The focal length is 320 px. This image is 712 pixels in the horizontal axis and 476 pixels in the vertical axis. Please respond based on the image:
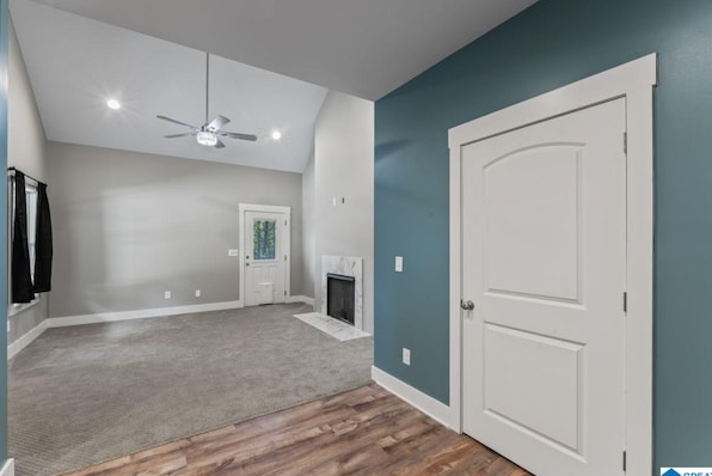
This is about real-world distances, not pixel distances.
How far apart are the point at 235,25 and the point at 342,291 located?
157 inches

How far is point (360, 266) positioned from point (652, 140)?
12.3 feet

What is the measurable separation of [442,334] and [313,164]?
18.0 ft

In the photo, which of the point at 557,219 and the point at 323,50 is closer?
the point at 557,219

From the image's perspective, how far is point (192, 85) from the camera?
4.80 metres

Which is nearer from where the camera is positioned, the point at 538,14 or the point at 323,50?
the point at 538,14

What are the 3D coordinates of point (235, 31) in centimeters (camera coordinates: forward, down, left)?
(201, -130, 76)

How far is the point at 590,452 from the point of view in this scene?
5.15ft

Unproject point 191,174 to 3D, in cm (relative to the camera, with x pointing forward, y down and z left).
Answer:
(605, -122, 314)

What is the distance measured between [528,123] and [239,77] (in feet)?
14.6

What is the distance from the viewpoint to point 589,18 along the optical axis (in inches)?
62.5

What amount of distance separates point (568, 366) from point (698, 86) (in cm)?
133

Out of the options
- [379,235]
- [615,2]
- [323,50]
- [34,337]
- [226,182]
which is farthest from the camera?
[226,182]

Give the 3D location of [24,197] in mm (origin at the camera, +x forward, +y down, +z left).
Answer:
(3682, -468, 3887)

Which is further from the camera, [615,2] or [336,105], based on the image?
[336,105]

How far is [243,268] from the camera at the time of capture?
258 inches

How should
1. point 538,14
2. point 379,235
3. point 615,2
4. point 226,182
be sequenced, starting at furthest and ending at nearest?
point 226,182
point 379,235
point 538,14
point 615,2

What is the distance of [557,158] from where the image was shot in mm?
1698

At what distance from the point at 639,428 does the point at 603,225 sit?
891mm

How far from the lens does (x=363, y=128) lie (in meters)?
4.83

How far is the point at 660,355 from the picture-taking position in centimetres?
136

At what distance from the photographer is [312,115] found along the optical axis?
239 inches

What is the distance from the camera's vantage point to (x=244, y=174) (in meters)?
6.61
